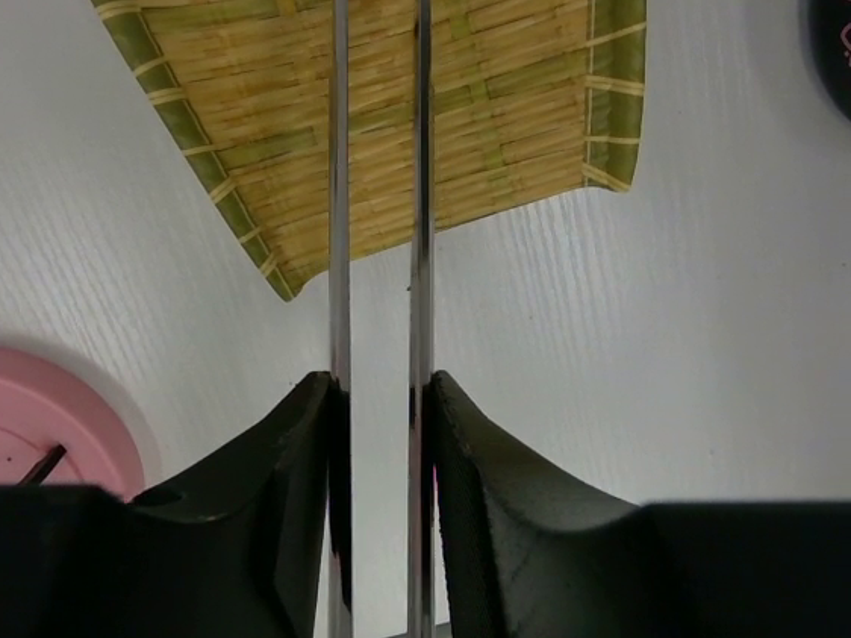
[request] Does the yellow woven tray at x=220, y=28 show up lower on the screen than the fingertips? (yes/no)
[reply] no
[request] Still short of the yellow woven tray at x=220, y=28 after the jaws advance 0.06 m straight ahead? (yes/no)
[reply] yes
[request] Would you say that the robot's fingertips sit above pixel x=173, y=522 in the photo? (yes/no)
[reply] yes
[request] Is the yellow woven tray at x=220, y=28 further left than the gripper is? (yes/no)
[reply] yes
